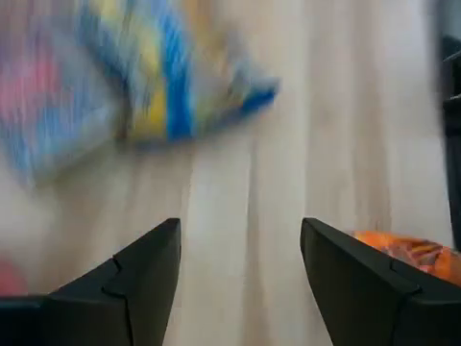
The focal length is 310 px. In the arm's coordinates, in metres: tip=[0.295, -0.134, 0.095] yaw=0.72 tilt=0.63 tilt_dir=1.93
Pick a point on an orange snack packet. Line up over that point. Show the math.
Orange snack packet: pixel (452, 265)
Going straight down, the gripper lands at: (190, 240)
Error right in the picture ≈ 0.175 m
Error up in the picture ≈ -0.018 m
Picture right, in the arm's axes = (cos(yaw), sin(yaw)) = (cos(0.72), sin(0.72)) = (0.752, 0.659)
Picture up, in the arm's axes = (-sin(yaw), cos(yaw)) = (-0.659, 0.752)
Move = error right × picture right + error up × picture up = 0.175 × (0.752, 0.659) + (-0.018) × (-0.659, 0.752) = (0.143, 0.102) m
Target = tip + move = (0.295, -0.134) + (0.143, 0.102) = (0.438, -0.032) m
Length of the move = √(0.143² + 0.102²) = 0.176 m
Lined up already (within 0.02 m)? 0.176 ≥ 0.02, so no
